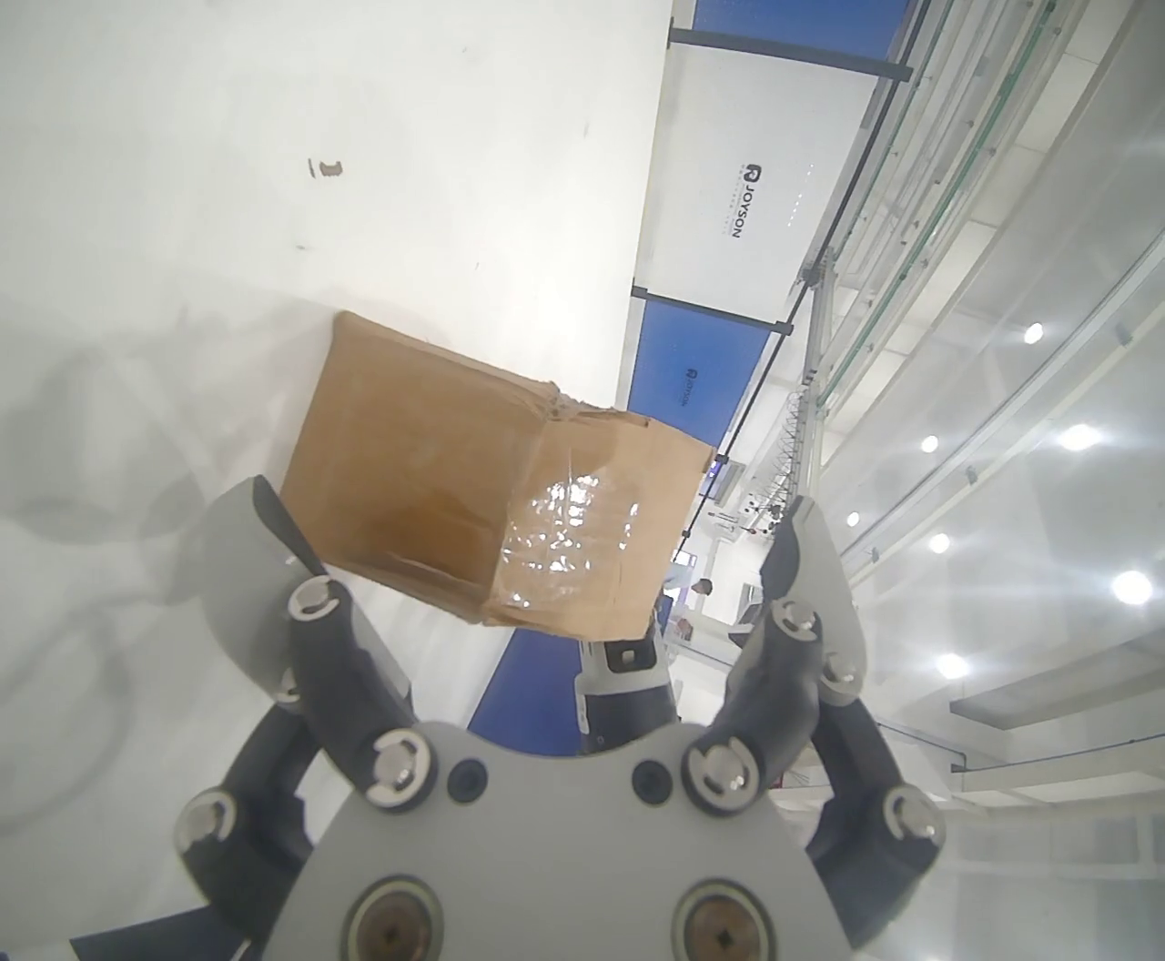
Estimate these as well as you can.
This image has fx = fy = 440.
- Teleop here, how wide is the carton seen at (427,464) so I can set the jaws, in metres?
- 0.069 metres
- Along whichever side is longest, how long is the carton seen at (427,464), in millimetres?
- 127 millimetres
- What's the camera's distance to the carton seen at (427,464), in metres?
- 0.125 metres
